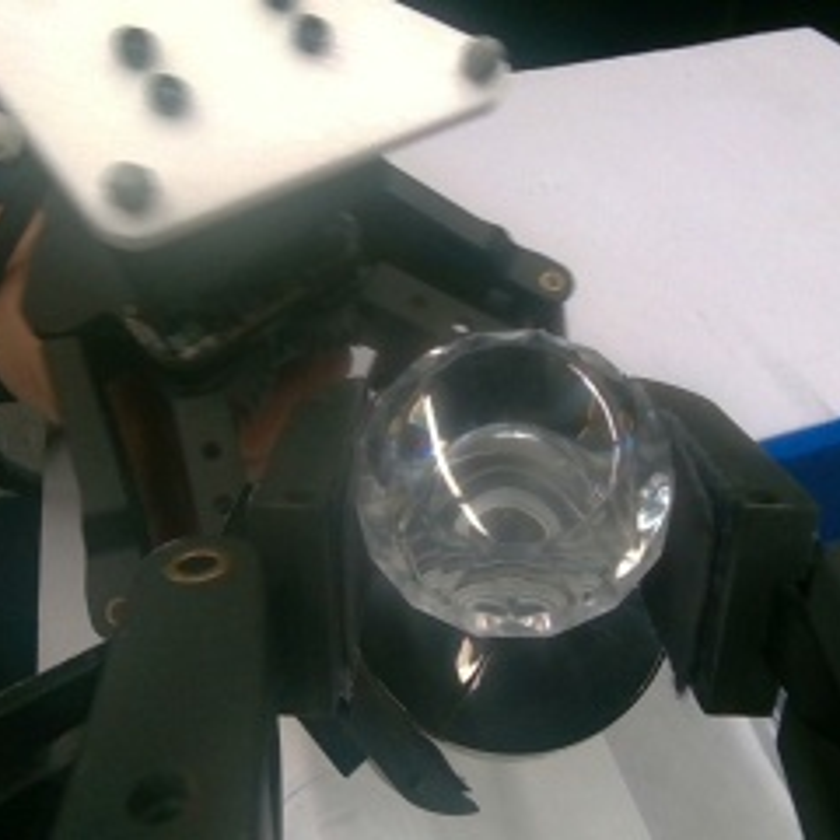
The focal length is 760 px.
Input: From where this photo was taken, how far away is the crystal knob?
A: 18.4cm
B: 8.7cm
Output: B
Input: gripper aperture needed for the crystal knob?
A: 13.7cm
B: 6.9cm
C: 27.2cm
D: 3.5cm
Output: D
